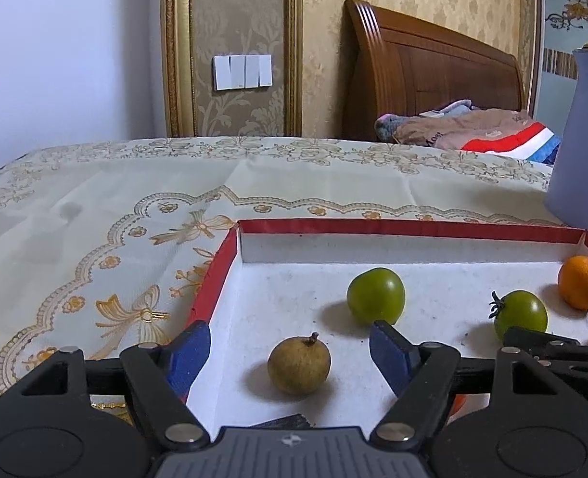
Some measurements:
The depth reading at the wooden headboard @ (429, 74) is 1.27 meters.
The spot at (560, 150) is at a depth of 0.36 meters.
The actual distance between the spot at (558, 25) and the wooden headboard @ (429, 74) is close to 2.51 meters.
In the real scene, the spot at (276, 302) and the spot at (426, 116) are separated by 1.23 meters, point to point.
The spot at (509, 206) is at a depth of 0.38 meters.
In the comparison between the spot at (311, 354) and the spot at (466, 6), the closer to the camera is the spot at (311, 354).
